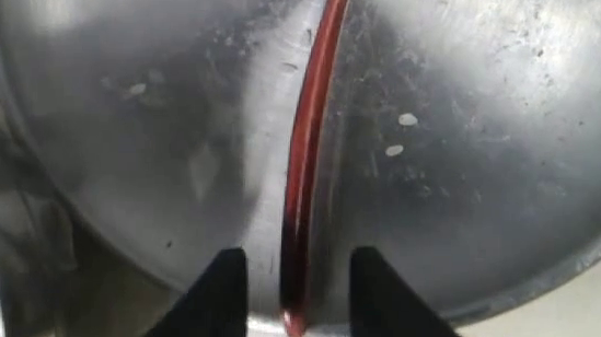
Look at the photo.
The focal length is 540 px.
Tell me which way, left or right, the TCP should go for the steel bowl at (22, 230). left
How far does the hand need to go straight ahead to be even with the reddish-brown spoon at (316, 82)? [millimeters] 45
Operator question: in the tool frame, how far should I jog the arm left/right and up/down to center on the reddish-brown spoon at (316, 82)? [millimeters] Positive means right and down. 5, -36
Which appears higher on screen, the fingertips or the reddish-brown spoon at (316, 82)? the reddish-brown spoon at (316, 82)
